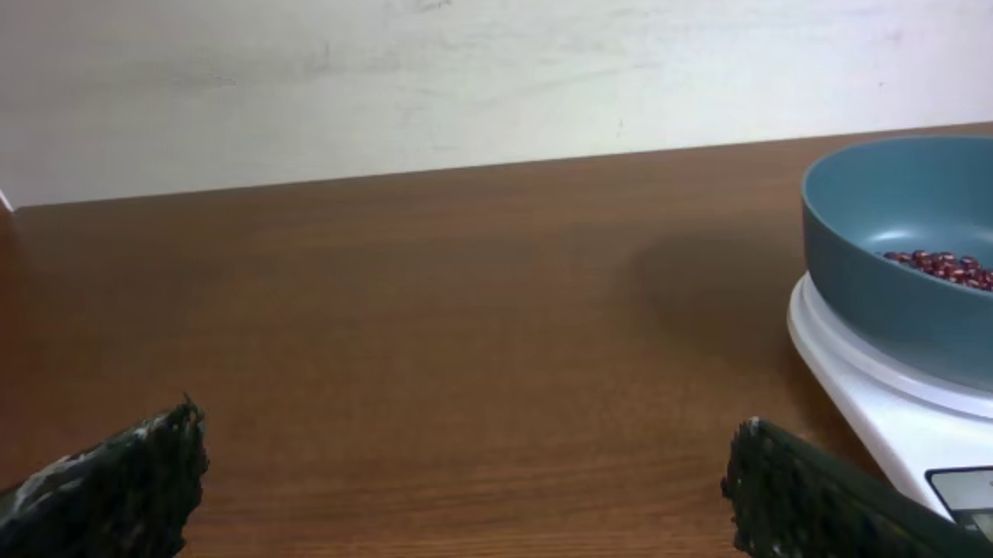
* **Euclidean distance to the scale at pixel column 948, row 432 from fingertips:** 27.0 cm.
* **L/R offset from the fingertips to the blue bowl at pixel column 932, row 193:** Right: 27.3 cm.
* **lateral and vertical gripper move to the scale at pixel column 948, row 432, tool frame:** Right: 21.3 cm, down: 11.5 cm.
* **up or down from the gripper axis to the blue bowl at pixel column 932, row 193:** Down.
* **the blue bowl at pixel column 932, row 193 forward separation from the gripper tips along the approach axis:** 24.6 cm.
